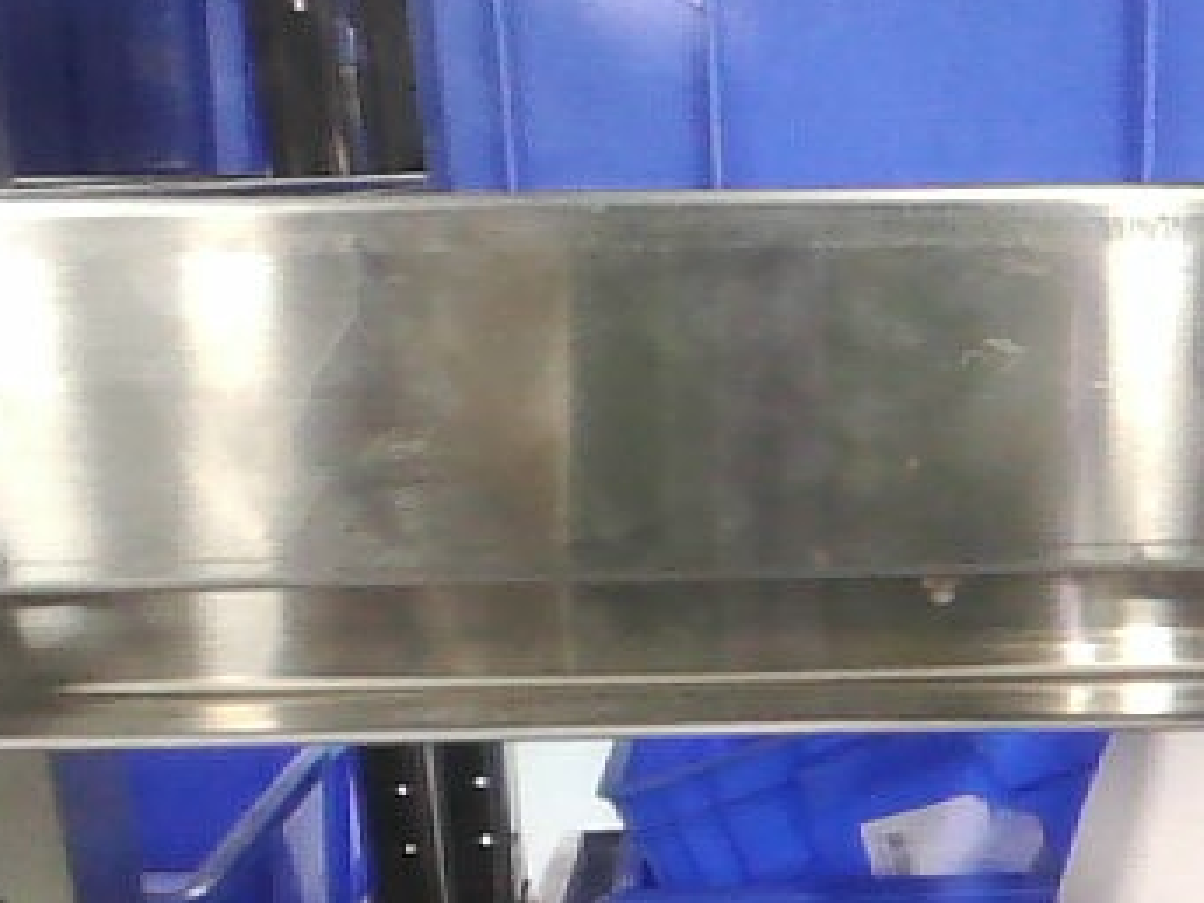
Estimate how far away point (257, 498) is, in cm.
30.7
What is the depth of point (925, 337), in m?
0.302
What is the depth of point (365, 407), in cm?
30.3
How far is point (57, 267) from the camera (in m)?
0.299
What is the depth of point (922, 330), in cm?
30.2
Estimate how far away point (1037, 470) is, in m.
0.308
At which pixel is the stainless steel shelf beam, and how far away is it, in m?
(313, 460), 0.306 m
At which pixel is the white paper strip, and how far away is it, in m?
(1163, 866), 0.893 m
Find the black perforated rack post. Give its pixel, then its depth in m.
(446, 817), 1.245 m
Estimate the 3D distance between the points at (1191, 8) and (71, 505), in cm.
38.0
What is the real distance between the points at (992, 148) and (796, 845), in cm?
50.2
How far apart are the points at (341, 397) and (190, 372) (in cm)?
2.6
